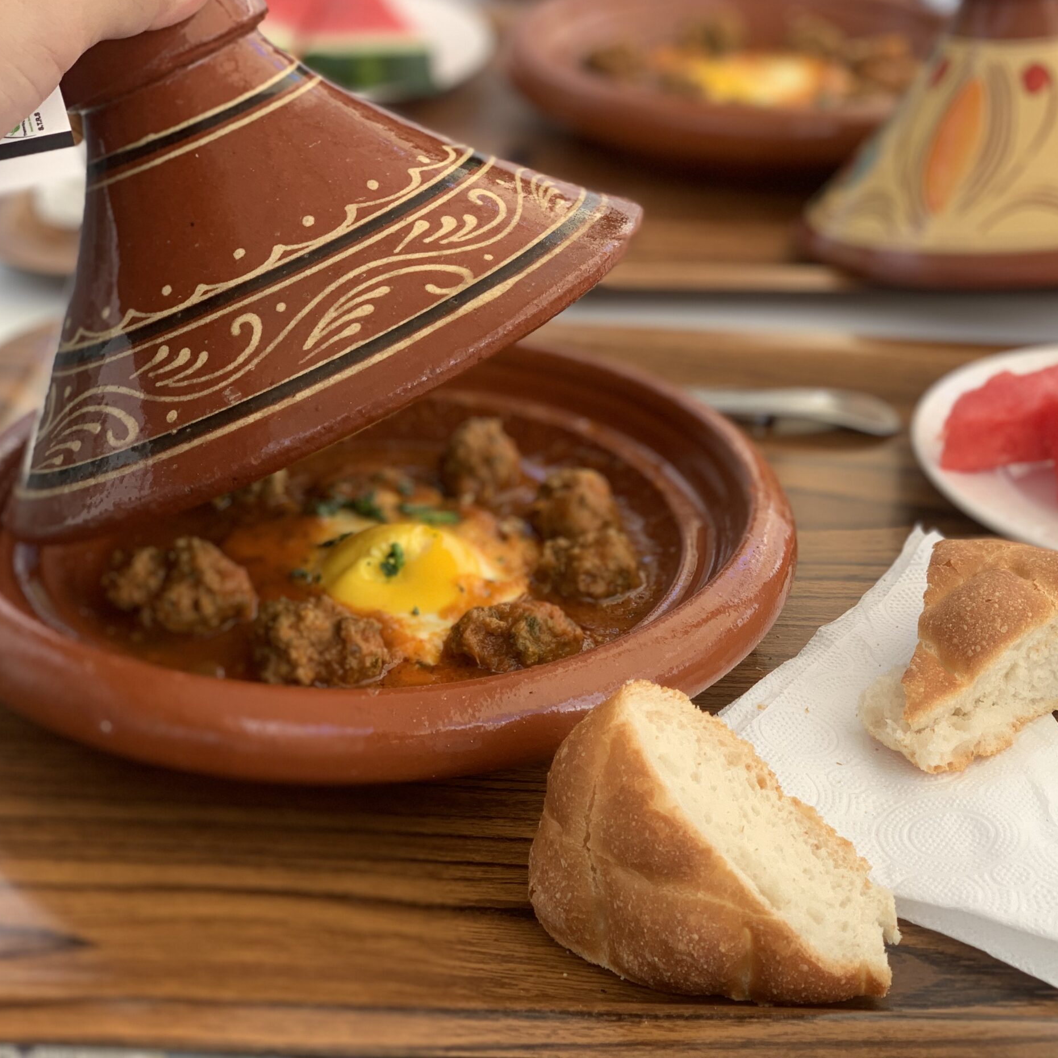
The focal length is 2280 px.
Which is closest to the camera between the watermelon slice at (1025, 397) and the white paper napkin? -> white paper napkin
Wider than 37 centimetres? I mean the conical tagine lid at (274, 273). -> Nope.
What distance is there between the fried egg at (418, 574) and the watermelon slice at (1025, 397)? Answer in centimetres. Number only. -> 23.5
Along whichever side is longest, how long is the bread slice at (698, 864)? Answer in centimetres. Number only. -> 10.9
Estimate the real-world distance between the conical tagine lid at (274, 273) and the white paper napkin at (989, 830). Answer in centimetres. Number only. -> 26.3
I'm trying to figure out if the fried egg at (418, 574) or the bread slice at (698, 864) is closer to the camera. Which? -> bread slice
